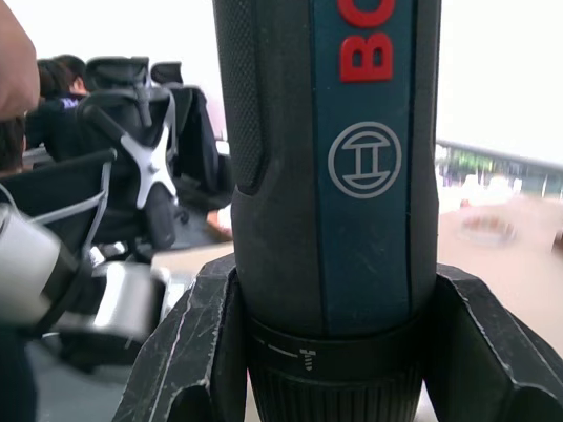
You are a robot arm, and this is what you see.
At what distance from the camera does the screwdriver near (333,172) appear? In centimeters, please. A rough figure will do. 6 centimeters
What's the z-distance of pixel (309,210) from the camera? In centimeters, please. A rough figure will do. 6 centimeters
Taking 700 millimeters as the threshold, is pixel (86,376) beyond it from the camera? No
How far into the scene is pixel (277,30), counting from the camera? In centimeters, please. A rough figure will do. 6 centimeters
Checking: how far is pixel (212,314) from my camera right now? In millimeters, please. 68 millimeters
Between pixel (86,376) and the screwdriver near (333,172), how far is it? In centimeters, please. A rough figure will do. 31 centimeters
